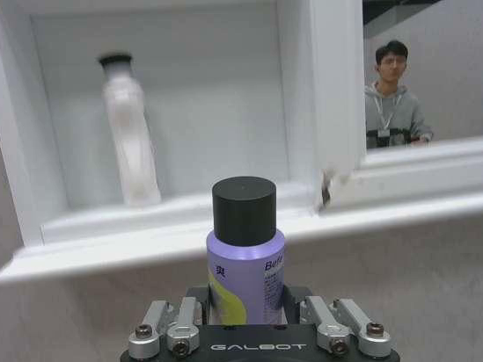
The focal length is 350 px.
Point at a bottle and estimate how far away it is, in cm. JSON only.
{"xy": [123, 92], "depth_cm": 33.1}
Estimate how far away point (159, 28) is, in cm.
38.6
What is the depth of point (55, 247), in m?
0.32
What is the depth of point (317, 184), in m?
0.34
